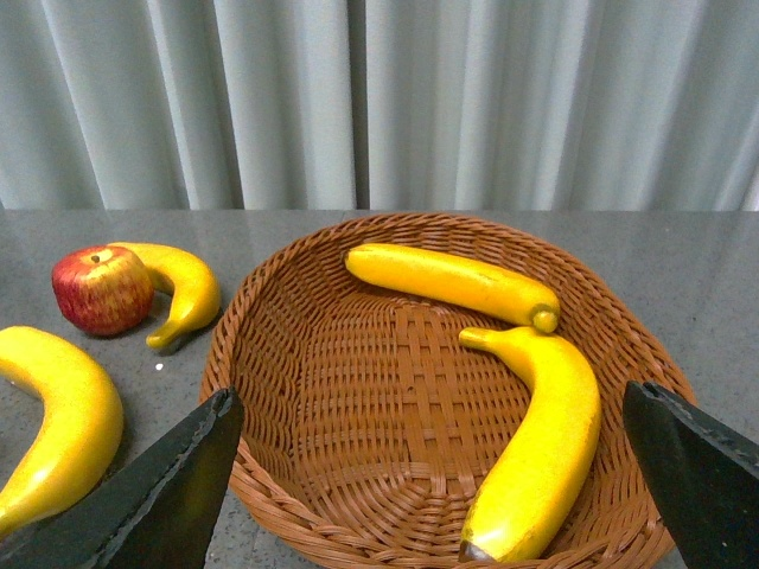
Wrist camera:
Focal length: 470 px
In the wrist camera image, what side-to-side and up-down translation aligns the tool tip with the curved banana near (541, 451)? 7.1 cm to the right, 11.4 cm down
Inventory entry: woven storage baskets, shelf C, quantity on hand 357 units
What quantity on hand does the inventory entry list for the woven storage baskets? 357 units
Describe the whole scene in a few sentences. A round brown wicker basket holding two yellow bananas sits on a grey speckled surface. To its left are a red and yellow apple and two more bananas, and a pale curtain hangs in the background. Dark gripper fingers reach in from the lower left and right edges.
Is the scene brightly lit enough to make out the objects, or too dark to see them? Bright enough to see
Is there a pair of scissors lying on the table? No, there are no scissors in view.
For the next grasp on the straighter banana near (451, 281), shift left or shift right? right
